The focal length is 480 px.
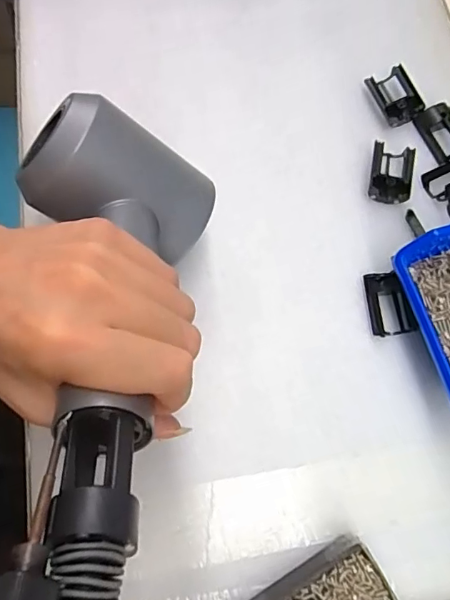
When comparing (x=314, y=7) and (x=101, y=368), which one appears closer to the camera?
(x=101, y=368)

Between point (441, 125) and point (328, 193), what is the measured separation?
102mm

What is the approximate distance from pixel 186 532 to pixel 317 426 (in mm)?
103

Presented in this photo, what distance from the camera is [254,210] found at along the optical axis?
36.7cm

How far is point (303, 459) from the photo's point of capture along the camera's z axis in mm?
309

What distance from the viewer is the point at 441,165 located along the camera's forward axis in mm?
364

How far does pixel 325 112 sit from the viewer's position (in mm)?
388

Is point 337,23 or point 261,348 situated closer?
point 261,348

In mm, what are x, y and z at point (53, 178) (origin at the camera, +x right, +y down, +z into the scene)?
(-93, -66, 252)

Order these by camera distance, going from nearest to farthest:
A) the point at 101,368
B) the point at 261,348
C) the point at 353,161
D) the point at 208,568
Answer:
the point at 101,368
the point at 208,568
the point at 261,348
the point at 353,161

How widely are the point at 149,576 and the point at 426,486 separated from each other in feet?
0.579

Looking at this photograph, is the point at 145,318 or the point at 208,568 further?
the point at 208,568

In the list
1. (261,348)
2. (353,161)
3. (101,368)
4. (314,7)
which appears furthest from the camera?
(314,7)

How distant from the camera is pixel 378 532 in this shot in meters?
0.301

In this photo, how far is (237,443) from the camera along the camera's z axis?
312mm

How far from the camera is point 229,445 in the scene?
311 millimetres

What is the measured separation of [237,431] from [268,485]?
3.6 centimetres

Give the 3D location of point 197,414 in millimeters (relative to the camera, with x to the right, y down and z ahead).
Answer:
(-18, 74, 316)

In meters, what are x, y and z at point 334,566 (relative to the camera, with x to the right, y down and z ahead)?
(0.060, 0.147, 0.277)

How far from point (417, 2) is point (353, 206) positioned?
0.209 metres

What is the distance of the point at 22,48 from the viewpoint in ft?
1.294

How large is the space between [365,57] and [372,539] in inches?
14.25

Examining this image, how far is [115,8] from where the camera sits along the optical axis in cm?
41.9
